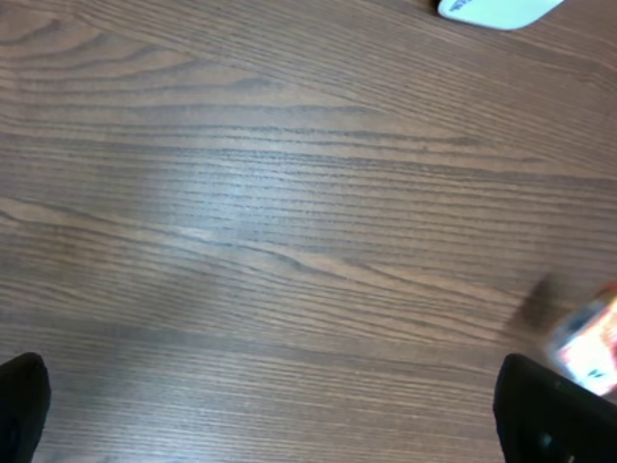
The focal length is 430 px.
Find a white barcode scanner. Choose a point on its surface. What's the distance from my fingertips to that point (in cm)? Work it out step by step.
Where the fingertips would meet: pixel (259, 378), depth ≈ 9.5 cm
White barcode scanner: pixel (501, 8), depth ≈ 32.8 cm
Forward = object depth - fingertip depth = 32.8 - 9.5 = 23.3 cm
Right of the fingertips ≈ 18.5 cm
Down from the fingertips ≈ -20.2 cm
Total distance = √(forward² + right² + down²) = √(23.3² + 18.5² + (-20.2)²) = 36.0 cm
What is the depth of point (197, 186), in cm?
30.4
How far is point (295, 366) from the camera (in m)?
0.324
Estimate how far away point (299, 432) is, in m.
0.326
